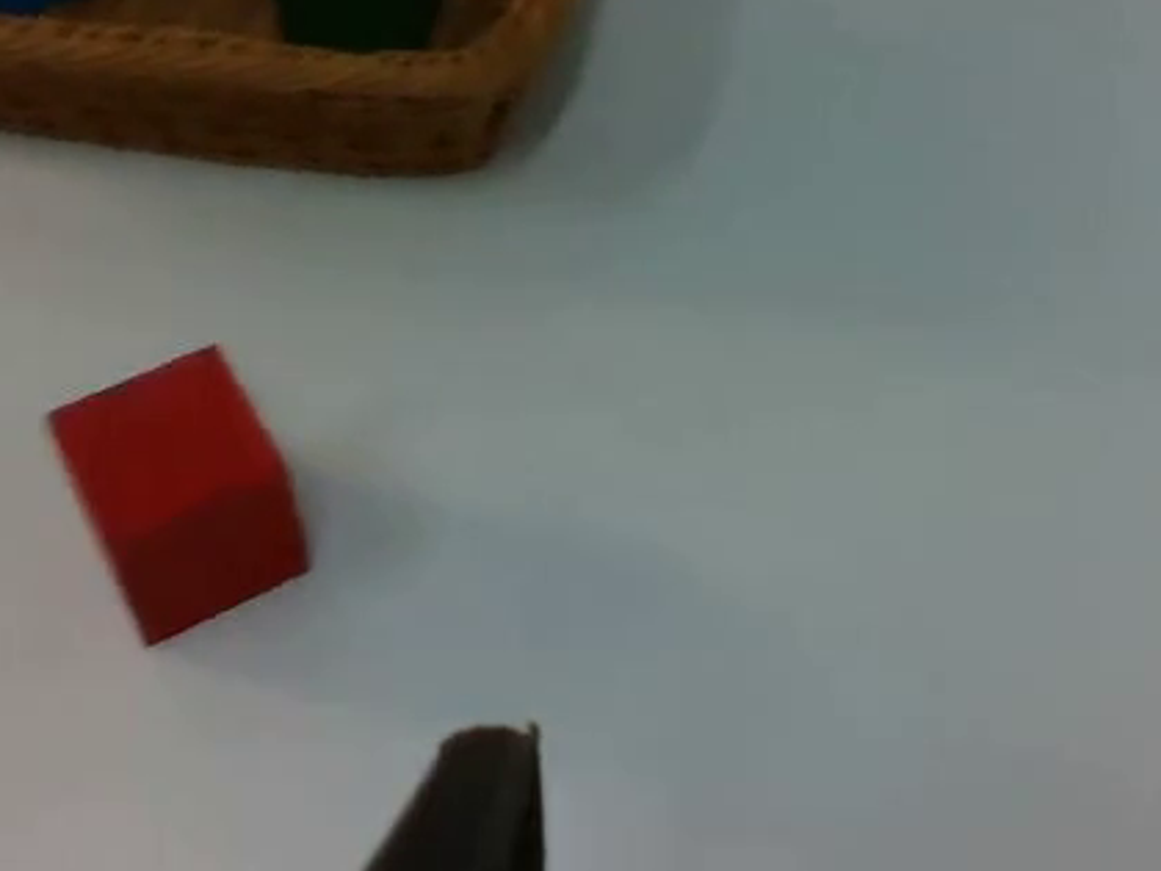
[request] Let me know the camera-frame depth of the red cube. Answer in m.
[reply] 0.427
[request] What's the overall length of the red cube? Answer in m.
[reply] 0.067
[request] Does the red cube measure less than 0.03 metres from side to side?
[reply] nope
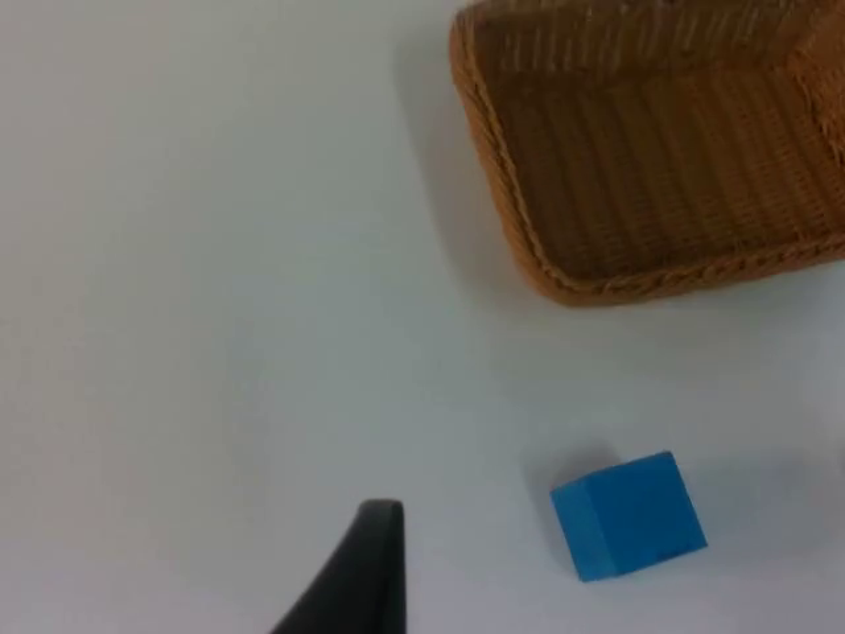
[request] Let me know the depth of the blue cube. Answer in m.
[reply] 0.387
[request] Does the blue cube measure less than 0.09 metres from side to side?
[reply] yep
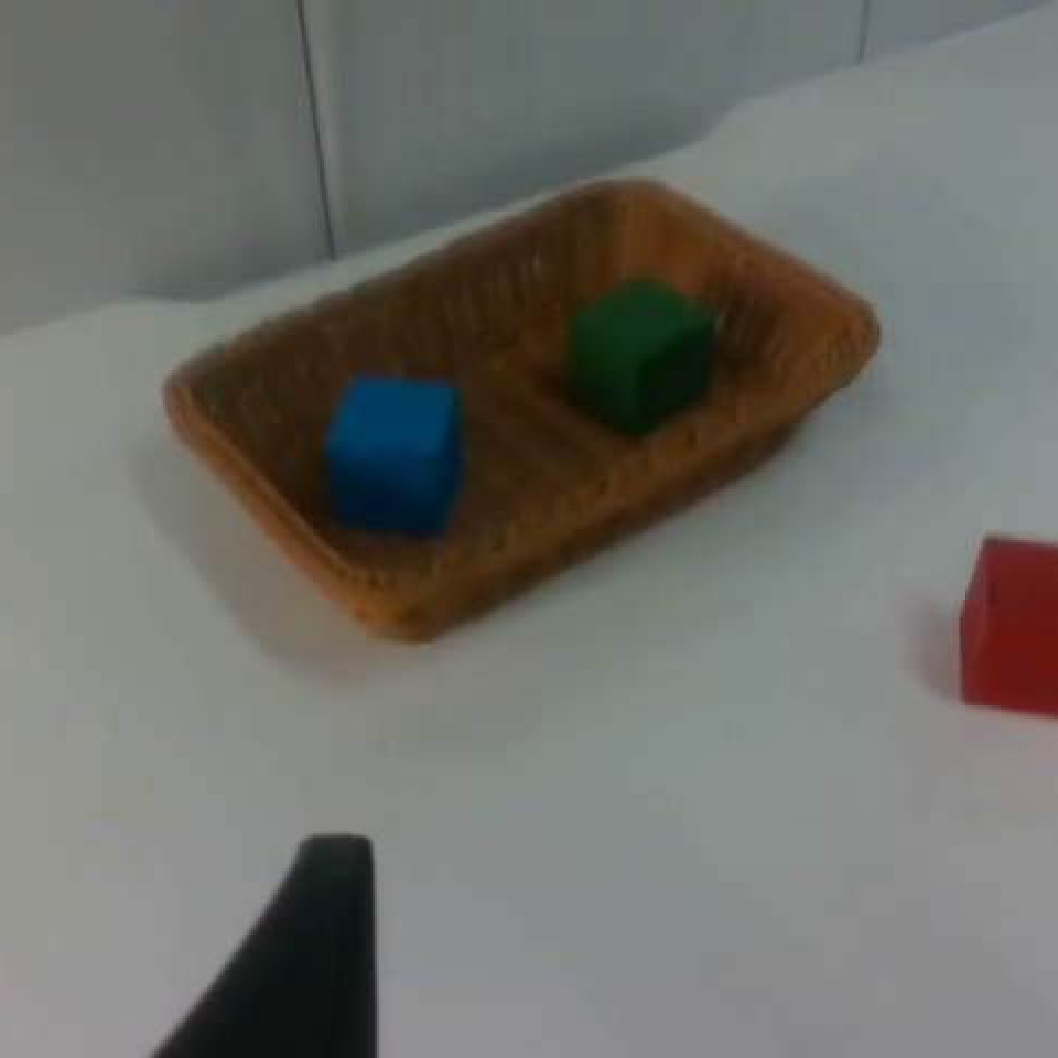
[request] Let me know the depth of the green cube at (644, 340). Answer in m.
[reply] 0.618
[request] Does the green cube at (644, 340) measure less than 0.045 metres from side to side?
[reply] nope
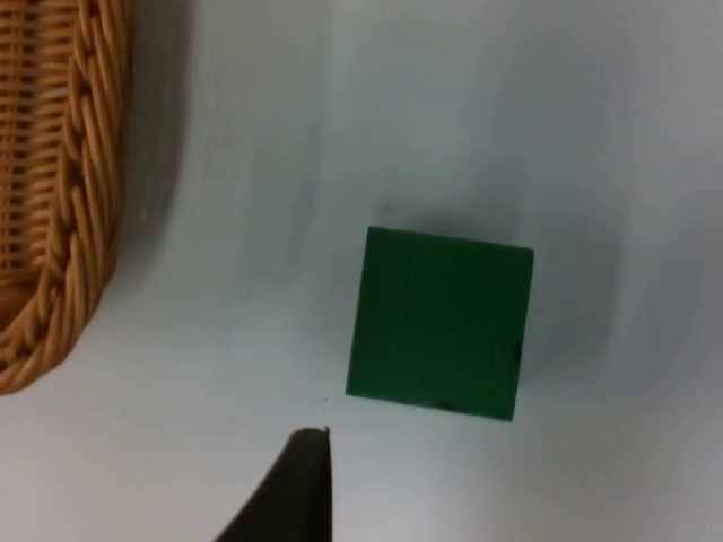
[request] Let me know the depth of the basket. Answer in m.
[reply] 0.250
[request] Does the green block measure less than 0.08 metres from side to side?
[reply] yep
